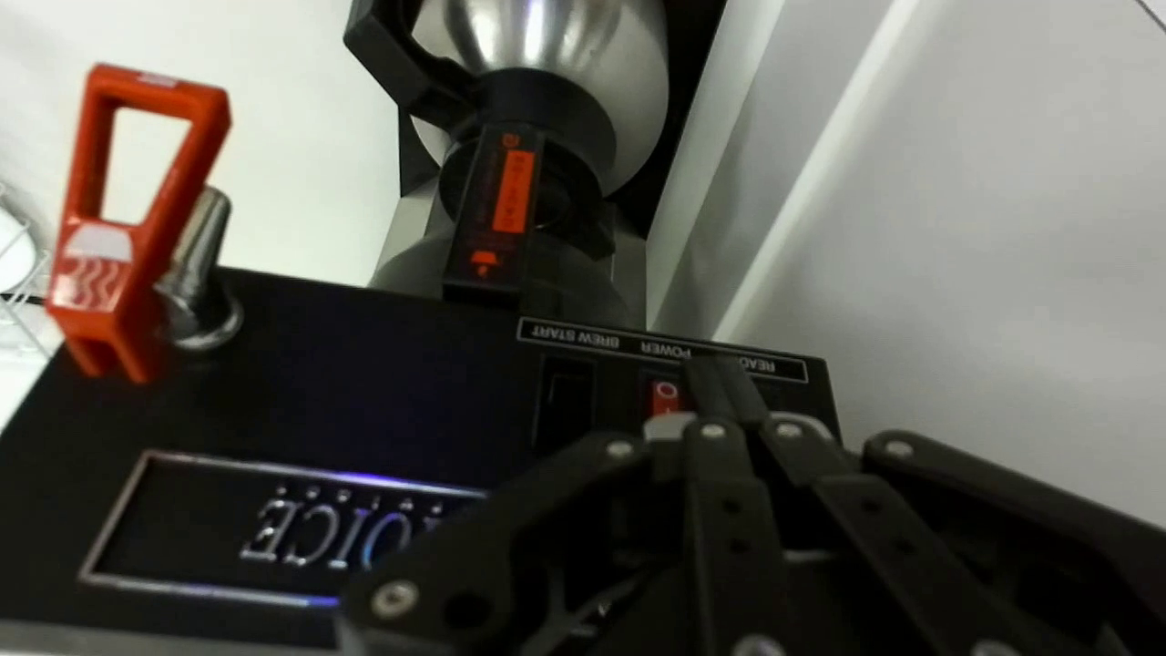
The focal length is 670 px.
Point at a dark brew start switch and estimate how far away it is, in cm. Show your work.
Pixel: (565, 402)
Edge pixels: (537, 403), (595, 411)
Size in pixels = √((595 − 537)² + (411 − 403)²) = 59 px
Physical size ≈ 1.6 cm
Depth = focal length × physical size ÷ size in pixels = 670 × 1.6 ÷ 59 = 18.2 cm
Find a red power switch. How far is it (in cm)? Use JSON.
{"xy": [664, 396], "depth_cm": 19.6}
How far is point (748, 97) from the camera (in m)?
0.519
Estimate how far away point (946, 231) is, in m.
0.282
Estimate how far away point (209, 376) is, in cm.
16.9
